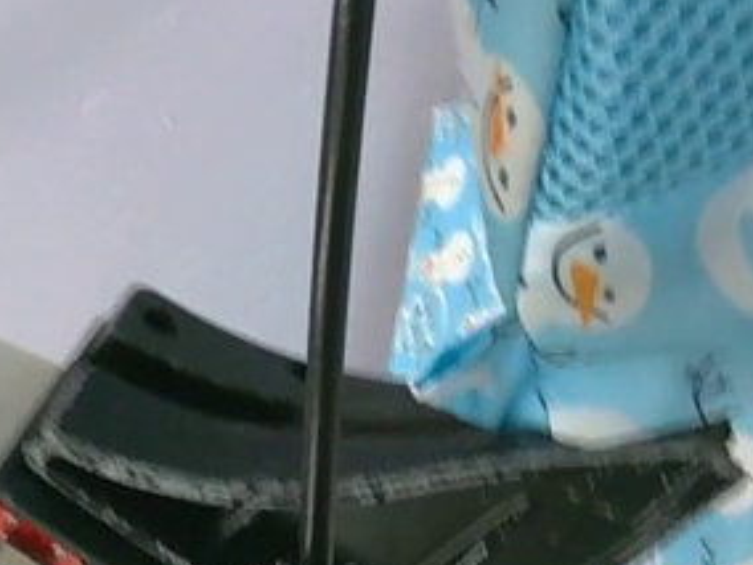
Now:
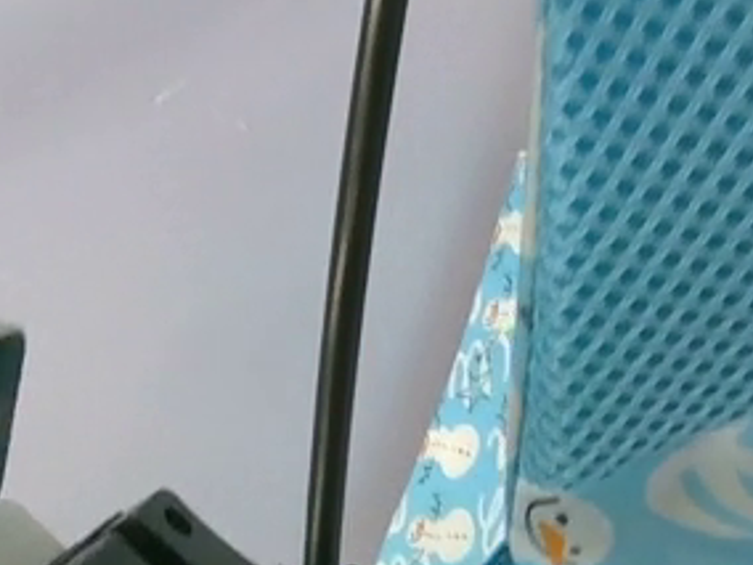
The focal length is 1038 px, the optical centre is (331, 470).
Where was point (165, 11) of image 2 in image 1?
[79, 25]
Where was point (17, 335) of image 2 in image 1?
moved
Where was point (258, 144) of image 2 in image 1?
[185, 138]
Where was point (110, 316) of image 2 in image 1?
[68, 319]
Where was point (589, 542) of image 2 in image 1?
moved
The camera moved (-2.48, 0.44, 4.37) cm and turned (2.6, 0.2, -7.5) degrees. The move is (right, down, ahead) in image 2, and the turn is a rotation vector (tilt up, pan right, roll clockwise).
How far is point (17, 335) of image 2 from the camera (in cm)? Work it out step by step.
Same point in image 1: it moved, so can't triangulate
Estimated depth ≈ 21.1 cm
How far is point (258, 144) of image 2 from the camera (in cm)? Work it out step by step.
Same point in image 1: (185, 138)
Lens distortion: small
Without the rotation = (185, 138) rotated by (-2.6, -0.2, 7.5) degrees = (224, 173)
Parallax in x = 224 - 258 = -34 px
Pixels from centre = 224 - 331 = -107 px
Depth = (focal length × move right - pixels from centre × move ahead) / parallax = (1038 × (-2.48) - (-107) × 4.37) / (-34) = (-2574.24 - (-467.59)) / (-34) = -2106.65 / (-34) = 62.0 cm
